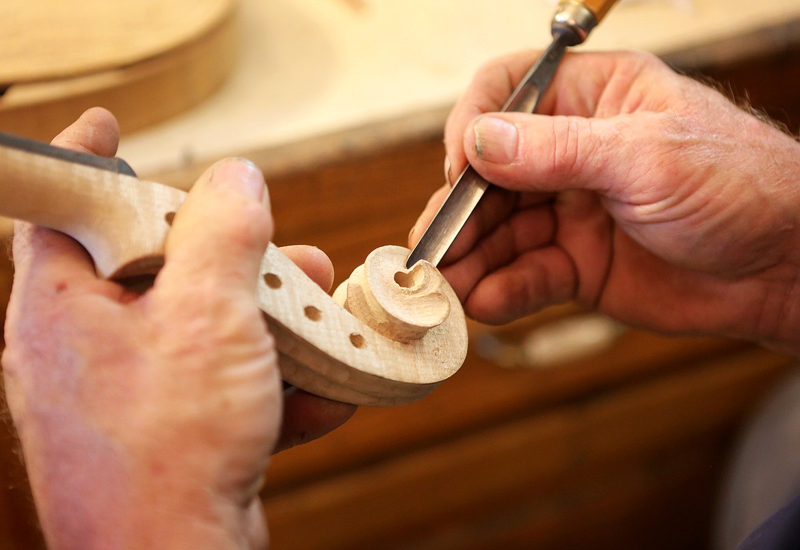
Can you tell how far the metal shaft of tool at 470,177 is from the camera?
The photo places the metal shaft of tool at 470,177 at a depth of 34.0 centimeters.
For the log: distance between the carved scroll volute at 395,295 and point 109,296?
Going straight from the carved scroll volute at 395,295 to point 109,296 covers 7.7 centimeters.
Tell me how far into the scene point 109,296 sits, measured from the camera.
The camera depth at point 109,296 is 25.8 centimeters.
